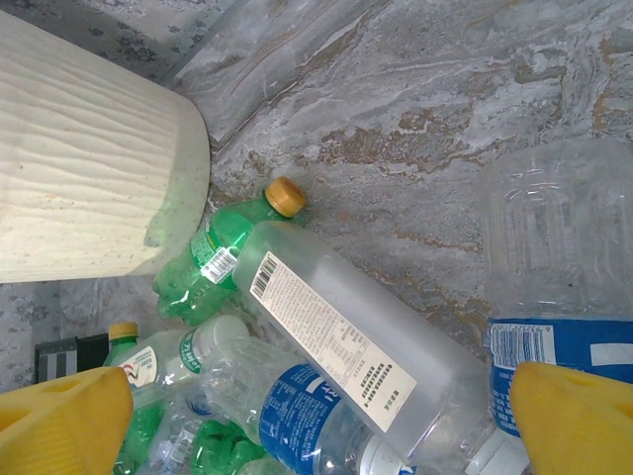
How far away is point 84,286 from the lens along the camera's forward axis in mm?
615

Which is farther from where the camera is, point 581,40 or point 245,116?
point 245,116

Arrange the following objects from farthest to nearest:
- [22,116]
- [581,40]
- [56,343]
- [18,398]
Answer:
1. [56,343]
2. [22,116]
3. [581,40]
4. [18,398]

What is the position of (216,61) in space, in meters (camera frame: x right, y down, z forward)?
(-0.111, -0.193, 0.420)

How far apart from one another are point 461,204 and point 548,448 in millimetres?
170

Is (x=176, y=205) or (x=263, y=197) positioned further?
(x=176, y=205)

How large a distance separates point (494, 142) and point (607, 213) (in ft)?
0.286

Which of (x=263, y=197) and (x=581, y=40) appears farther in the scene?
(x=263, y=197)

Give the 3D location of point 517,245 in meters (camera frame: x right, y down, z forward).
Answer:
(0.083, 0.003, 0.159)

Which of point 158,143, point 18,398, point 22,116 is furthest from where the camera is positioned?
point 158,143

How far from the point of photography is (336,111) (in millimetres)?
303

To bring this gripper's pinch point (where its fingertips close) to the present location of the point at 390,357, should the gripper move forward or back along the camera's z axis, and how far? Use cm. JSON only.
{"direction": "forward", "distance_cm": 9.9}

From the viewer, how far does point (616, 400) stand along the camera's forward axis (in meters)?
0.070

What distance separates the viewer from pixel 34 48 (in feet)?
0.964

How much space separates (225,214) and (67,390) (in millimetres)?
233

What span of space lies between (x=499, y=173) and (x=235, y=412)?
21.7 centimetres

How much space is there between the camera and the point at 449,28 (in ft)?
0.810

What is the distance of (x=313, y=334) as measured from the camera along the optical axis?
22.4 centimetres

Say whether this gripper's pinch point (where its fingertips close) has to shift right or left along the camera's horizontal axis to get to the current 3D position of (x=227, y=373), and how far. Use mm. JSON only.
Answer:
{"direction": "left", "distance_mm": 65}

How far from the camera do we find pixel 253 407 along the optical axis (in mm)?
247

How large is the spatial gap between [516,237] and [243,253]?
177mm

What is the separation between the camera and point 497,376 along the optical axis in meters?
0.163

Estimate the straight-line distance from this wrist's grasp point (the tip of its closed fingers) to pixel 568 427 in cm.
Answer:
5.1

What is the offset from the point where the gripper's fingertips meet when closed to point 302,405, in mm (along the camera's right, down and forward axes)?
(-10, 63, 133)

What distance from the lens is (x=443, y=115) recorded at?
24.5 centimetres

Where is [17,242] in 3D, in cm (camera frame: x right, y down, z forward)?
(-23.3, 0.4, 29.6)

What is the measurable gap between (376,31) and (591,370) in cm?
25.5
